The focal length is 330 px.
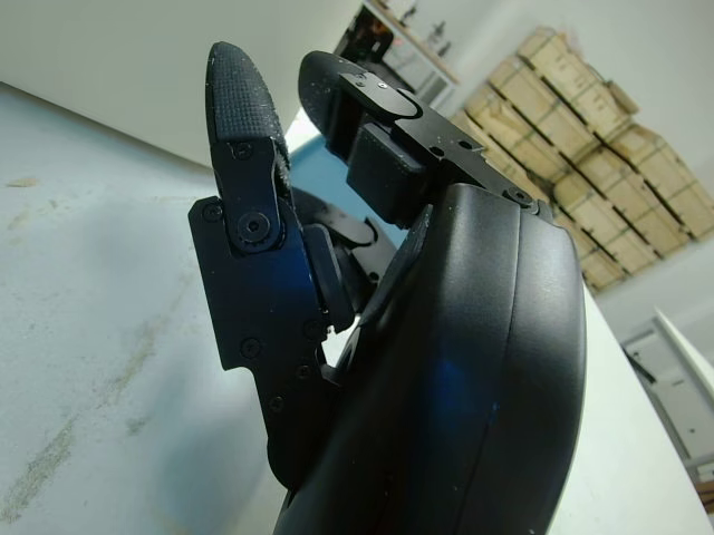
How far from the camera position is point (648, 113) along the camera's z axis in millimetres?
2806

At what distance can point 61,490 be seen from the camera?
7.3 cm

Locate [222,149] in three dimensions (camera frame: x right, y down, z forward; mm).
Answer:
(-28, -25, 76)

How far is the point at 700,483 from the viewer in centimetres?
208.0

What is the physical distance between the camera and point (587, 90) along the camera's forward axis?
2.67 m

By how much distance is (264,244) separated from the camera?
0.07 m

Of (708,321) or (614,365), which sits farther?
(708,321)

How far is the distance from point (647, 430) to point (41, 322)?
1.895 ft

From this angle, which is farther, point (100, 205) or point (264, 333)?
point (100, 205)

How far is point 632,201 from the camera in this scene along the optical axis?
2736 millimetres

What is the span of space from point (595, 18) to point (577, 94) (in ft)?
2.08

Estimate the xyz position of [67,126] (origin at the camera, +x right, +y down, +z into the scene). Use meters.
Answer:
(-0.116, -0.057, 0.138)

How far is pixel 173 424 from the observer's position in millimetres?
96

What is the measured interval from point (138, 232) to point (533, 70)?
135.12 inches

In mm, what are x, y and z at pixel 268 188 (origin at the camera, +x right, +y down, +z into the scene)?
(-17, -17, 76)

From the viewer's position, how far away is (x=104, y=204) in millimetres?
126

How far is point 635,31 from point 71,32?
12.851 ft

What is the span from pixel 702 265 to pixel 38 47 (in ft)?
14.00

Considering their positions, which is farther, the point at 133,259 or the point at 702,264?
the point at 702,264

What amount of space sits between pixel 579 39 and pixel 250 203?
3.78 meters

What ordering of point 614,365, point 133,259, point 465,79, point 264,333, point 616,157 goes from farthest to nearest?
1. point 465,79
2. point 616,157
3. point 614,365
4. point 133,259
5. point 264,333

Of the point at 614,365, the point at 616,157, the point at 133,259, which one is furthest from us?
the point at 616,157

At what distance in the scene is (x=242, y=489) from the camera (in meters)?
0.10
